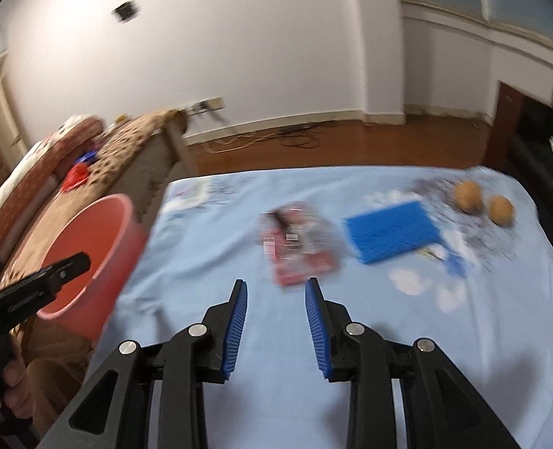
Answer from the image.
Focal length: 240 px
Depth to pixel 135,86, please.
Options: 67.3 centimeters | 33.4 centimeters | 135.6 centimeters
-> 135.6 centimeters
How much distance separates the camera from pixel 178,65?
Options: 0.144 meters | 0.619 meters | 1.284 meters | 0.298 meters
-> 1.284 meters
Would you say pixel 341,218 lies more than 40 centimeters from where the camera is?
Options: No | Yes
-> No
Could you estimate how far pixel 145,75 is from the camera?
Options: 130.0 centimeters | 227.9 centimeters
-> 130.0 centimeters
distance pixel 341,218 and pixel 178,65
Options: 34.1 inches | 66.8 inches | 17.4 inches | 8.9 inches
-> 66.8 inches
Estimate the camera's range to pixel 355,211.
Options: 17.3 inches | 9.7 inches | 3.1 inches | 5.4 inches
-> 9.7 inches
